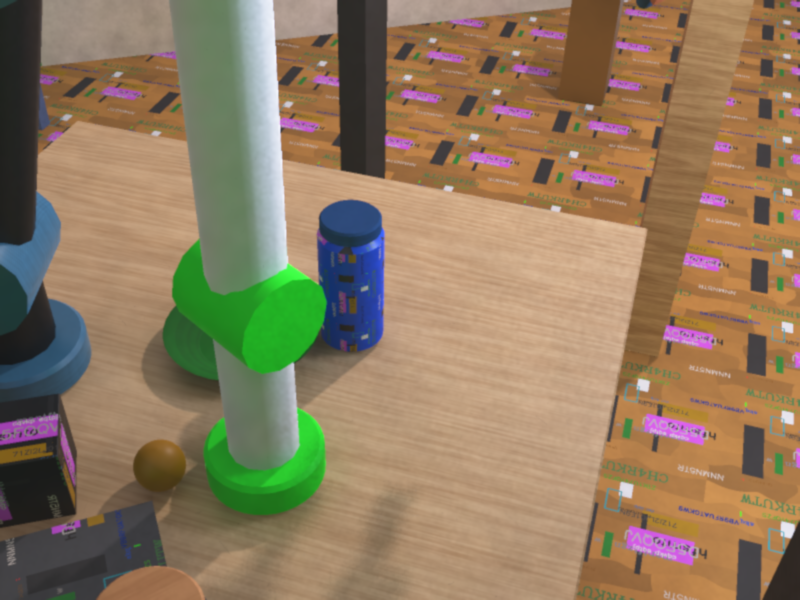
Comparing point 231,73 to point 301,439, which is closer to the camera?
point 231,73

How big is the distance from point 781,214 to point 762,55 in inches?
38.97

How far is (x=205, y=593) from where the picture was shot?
2.363ft

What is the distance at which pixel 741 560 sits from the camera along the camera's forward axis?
1701 millimetres

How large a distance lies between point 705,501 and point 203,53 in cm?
152.8

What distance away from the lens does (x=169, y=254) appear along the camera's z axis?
1041 millimetres

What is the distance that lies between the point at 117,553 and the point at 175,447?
9.6 centimetres

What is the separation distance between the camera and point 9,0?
0.622 m

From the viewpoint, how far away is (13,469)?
2.375 feet

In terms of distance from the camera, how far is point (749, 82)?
3.124 metres

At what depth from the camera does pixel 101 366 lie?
2.970ft

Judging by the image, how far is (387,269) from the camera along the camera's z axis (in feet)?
3.375

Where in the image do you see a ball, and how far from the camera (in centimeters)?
(159, 465), 76.6 centimeters

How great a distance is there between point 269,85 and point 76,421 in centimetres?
42.4

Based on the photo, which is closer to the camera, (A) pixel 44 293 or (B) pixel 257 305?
(B) pixel 257 305

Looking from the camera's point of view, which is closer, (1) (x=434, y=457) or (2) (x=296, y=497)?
(2) (x=296, y=497)

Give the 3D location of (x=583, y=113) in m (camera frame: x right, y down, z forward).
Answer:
(0.567, -0.577, 2.941)

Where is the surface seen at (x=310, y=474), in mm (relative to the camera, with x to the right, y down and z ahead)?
(-73, 141, 771)
